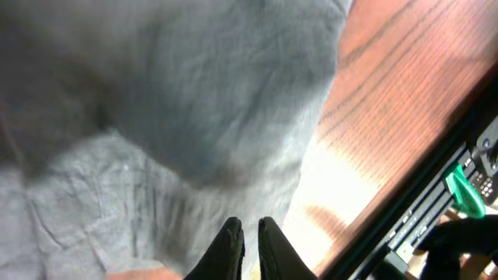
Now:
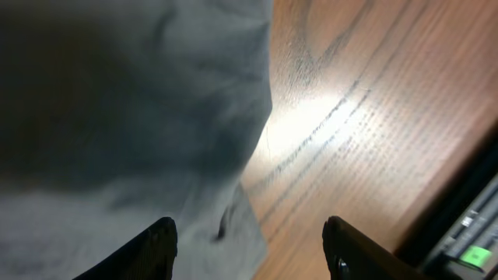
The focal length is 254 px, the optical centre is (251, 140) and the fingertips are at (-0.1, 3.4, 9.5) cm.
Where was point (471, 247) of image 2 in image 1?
[403, 242]
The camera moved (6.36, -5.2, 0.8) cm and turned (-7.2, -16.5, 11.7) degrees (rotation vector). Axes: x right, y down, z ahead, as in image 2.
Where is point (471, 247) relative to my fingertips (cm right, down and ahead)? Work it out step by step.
Same point in image 1: (403, 242)
Lens distortion: small
Without the rotation = (403, 242) rotated by (7.2, 16.5, -11.7) degrees = (538, 181)
Shift in x = 538 − 471 = 67 px
Pixels from centre = 538 − 251 = 287 px
Depth = (focal length × move right − pixels from centre × move ahead) ÷ shift = (254 × 6.36 − 287 × 0.8) ÷ 67 = (1615.44 − 229.6) ÷ 67 = 1385.84 ÷ 67 = 20.7 cm
Right of the camera ≈ 18.2 cm
Down from the camera ≈ 8.9 cm
From the fingertips = (right, down, depth) − fingertips = (18.2, 8.9, 20.7) − (-0.1, 3.4, 9.5) = (18.3, 5.5, 11.2) cm
Would closing now pinch that exact spot? no
